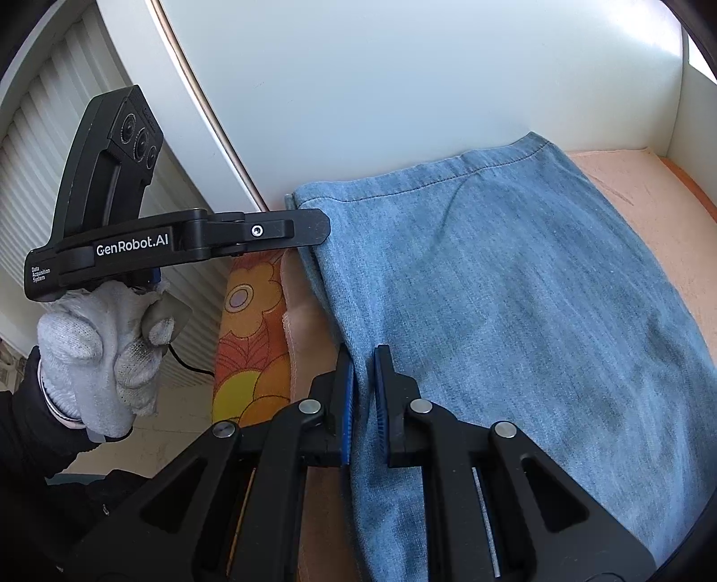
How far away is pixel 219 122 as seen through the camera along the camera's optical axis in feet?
0.531

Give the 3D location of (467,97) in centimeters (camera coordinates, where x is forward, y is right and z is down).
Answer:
(17.1, 8.6, -14.9)

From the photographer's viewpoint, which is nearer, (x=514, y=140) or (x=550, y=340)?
(x=550, y=340)

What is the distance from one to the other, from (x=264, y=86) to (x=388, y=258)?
149 mm

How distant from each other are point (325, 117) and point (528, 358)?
0.200 metres

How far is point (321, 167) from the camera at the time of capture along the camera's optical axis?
20.9 centimetres

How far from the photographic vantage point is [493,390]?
102 mm

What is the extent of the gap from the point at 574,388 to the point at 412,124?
8.12 inches

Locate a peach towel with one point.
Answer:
(628, 188)

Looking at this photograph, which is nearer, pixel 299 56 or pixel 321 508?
pixel 321 508

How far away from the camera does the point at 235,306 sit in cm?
17.5

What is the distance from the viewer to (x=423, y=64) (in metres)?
0.150

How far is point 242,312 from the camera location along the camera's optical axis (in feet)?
0.561

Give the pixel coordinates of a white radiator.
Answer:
[40, 148]

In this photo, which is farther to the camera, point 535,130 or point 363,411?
point 535,130

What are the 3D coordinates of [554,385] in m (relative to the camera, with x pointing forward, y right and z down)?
(0.093, 0.086, 0.044)

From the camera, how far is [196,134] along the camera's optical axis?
158mm

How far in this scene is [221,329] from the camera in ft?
0.549

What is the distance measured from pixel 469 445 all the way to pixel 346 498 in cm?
6.3
